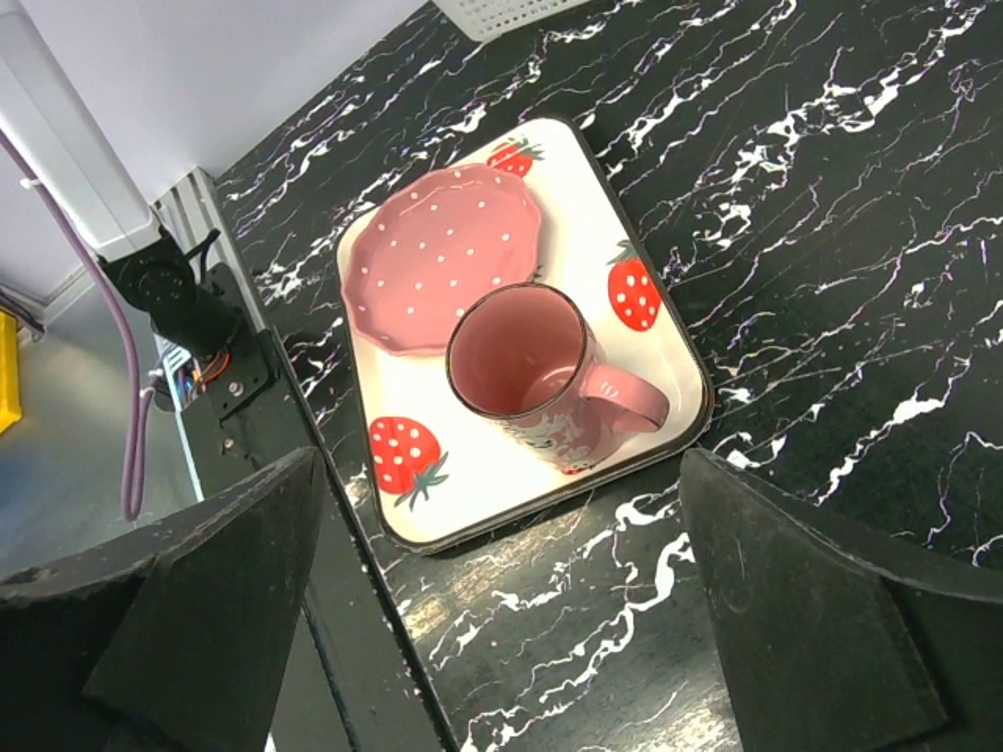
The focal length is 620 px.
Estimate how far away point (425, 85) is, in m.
0.690
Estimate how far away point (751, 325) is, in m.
0.431
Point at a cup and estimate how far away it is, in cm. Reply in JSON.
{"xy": [525, 368], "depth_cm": 40.8}
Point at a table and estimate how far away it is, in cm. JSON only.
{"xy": [541, 627], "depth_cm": 40.5}
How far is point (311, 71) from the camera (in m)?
0.782
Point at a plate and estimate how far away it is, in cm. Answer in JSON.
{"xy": [441, 259], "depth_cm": 55.3}
